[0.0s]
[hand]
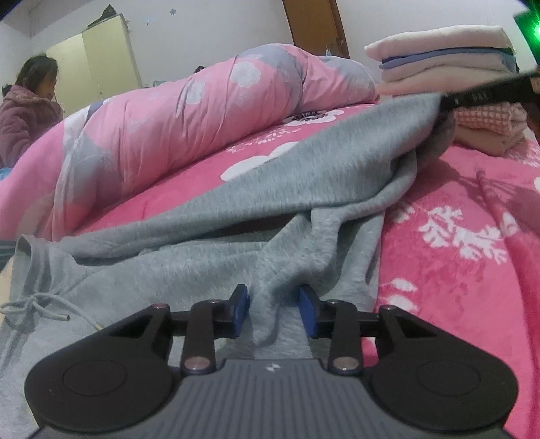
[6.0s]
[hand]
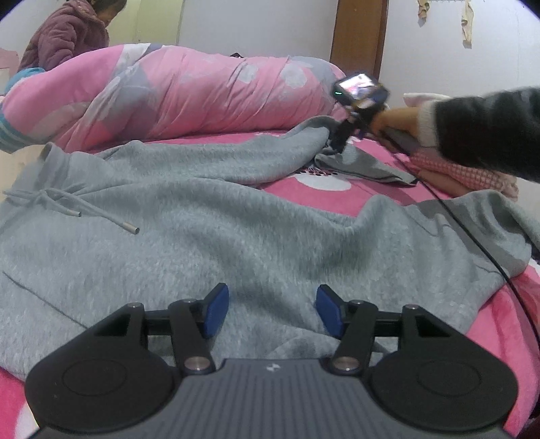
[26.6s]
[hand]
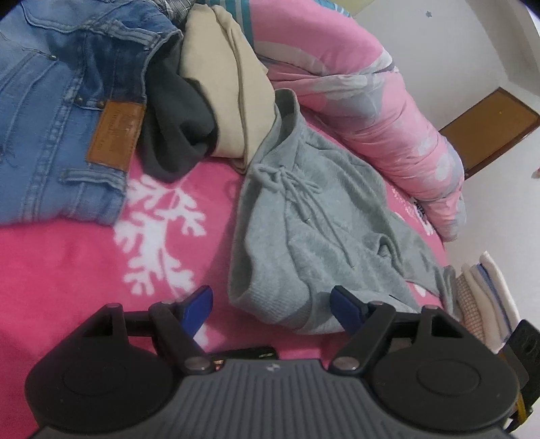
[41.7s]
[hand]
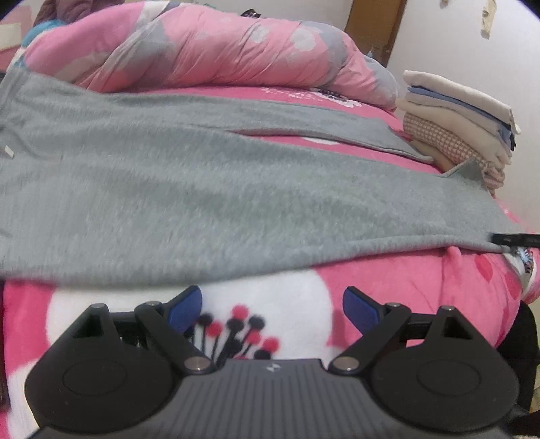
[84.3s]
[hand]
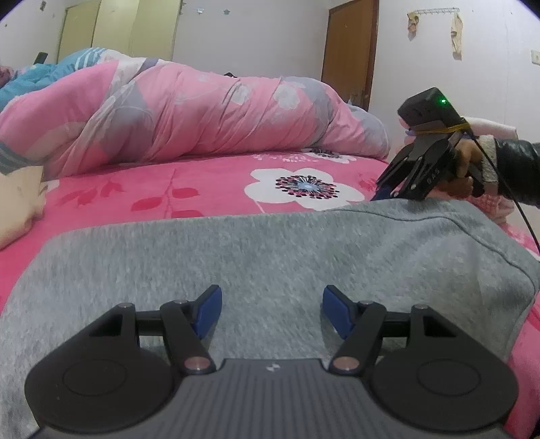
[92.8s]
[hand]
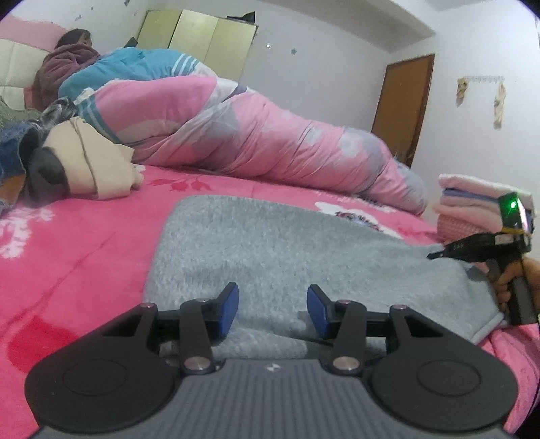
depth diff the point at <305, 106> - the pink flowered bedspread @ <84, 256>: 227.7 centimeters.
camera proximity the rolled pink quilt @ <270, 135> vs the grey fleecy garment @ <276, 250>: The grey fleecy garment.
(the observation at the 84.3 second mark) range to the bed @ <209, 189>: 41.1 centimeters.
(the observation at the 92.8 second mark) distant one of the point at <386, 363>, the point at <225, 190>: The point at <225, 190>.
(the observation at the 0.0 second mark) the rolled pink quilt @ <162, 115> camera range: 48.3 centimeters.
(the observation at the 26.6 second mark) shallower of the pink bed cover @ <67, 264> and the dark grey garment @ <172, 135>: The pink bed cover.
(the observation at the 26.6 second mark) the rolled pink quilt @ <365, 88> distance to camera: 44.4 centimeters.
